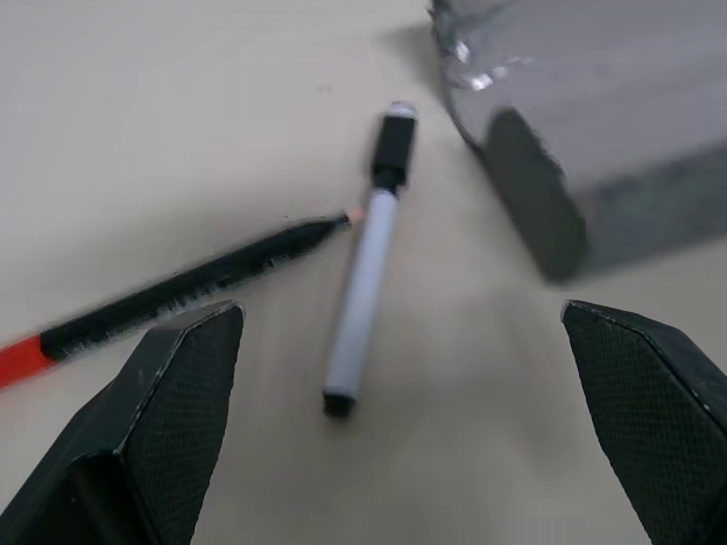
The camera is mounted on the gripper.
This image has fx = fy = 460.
By my estimate, the white marker seen at (x=365, y=256) is 14.3 cm from the camera.
The distance separating the white marker seen at (x=365, y=256) and the spot at pixel (x=651, y=479) is roughly 9.3 cm.
The real-world distance between the red-capped marker seen at (x=166, y=301) and the spot at pixel (x=675, y=509) is approximately 13.3 cm.
In camera coordinates, the spot at pixel (x=675, y=509) has a depth of 6.5 cm.
The spot at pixel (x=197, y=280) and the spot at pixel (x=635, y=361) sit about 11.9 cm from each other.
As for the spot at pixel (x=635, y=361) and the spot at pixel (x=386, y=239), the farther away is the spot at pixel (x=386, y=239).
In this image, the depth of the spot at pixel (x=651, y=479) is roughly 7.1 cm.
The distance between the camera and the red-capped marker seen at (x=166, y=301) comes out to 14.2 cm.
